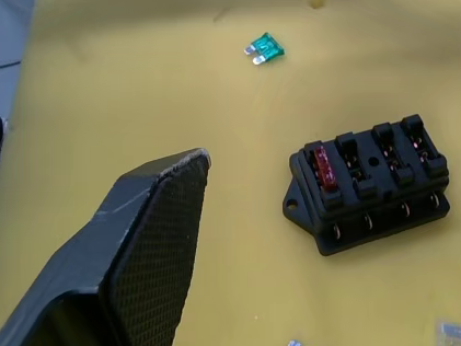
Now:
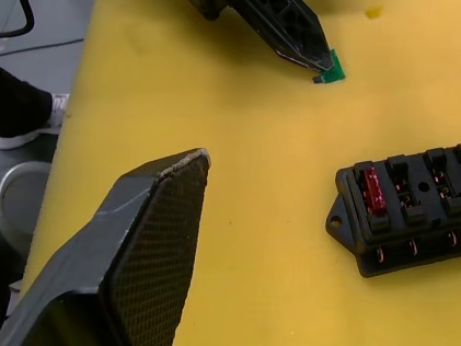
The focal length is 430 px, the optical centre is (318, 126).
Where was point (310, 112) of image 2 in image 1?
[260, 102]
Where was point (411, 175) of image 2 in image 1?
[360, 151]
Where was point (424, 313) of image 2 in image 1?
[384, 284]
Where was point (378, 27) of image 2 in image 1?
[322, 16]
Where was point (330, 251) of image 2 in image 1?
[288, 234]
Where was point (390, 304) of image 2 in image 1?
[351, 280]
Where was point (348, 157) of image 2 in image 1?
[301, 142]
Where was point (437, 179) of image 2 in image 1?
[386, 153]
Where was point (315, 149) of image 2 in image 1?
[268, 137]
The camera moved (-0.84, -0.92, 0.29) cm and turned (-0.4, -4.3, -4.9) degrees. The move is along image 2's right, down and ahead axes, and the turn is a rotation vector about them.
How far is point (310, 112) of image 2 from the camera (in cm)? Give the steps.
Same point in image 1: (260, 102)
Lens distortion: small
With the camera's turn undone = (260, 102) rotated by (0.4, 4.3, 4.9) degrees = (295, 96)
Shift in y = 96 - 112 = -16 px
Pixels from centre = 96 - 126 = -30 px
Depth = (focal length * move down - pixels from centre * move ahead) / shift = (430 * (-0.92) - (-30) * 0.29) / (-16) = (-395.6 - (-8.7)) / (-16) = -386.9 / (-16) = 24.2 cm
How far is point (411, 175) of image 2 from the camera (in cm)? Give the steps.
Same point in image 1: (360, 151)
Lens distortion: small
With the camera's turn undone = (360, 151) rotated by (0.4, 4.3, 4.9) degrees = (391, 153)
Shift in y = 153 - 175 = -22 px
Pixels from centre = 153 - 126 = 27 px
Depth = (focal length * move down - pixels from centre * move ahead) / shift = (430 * (-0.92) - 27 * 0.29) / (-22) = (-395.6 - 7.83) / (-22) = -403.43 / (-22) = 18.3 cm
